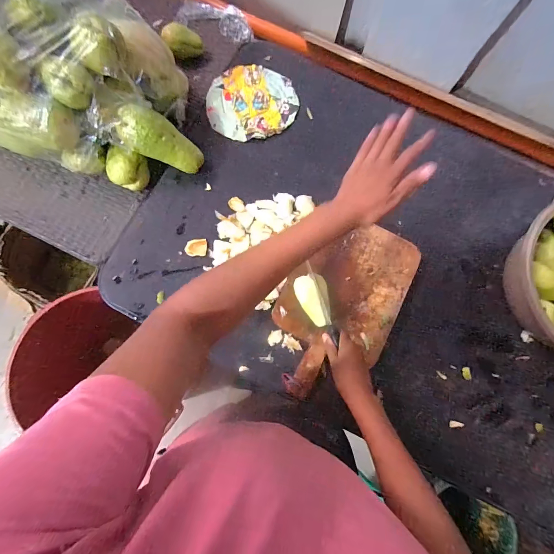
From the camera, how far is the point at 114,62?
1.791 ft

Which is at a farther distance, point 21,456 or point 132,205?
point 132,205

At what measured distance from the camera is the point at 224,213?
67.5 cm

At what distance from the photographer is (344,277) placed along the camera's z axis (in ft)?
2.099

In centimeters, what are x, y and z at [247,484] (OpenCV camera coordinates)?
(-2.1, 14.7, 21.5)

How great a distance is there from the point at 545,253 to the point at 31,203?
1139mm

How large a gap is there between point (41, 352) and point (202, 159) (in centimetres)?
65.8

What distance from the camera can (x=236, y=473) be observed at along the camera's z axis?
220 mm

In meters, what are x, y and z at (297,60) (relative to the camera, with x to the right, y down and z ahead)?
(0.053, -0.553, 0.776)

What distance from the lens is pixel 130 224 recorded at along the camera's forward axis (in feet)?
2.255

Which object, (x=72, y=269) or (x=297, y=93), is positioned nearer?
(x=297, y=93)

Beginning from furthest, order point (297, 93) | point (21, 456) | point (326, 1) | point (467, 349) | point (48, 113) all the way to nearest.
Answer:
point (326, 1)
point (297, 93)
point (467, 349)
point (48, 113)
point (21, 456)

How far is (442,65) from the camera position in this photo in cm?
116.6

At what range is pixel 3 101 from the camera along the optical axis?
536mm

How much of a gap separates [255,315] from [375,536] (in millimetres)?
439

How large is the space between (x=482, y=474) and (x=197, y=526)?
0.697 metres

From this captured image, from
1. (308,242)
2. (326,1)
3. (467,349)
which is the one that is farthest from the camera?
(326,1)

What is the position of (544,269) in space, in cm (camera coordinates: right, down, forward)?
(54.9, -1.6, 62.5)

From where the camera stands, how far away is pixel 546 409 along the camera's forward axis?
64.4cm

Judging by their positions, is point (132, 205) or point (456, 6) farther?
point (456, 6)

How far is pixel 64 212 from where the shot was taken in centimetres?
69.7

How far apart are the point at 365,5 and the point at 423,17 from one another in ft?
0.740

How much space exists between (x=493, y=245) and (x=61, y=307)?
111.6 cm
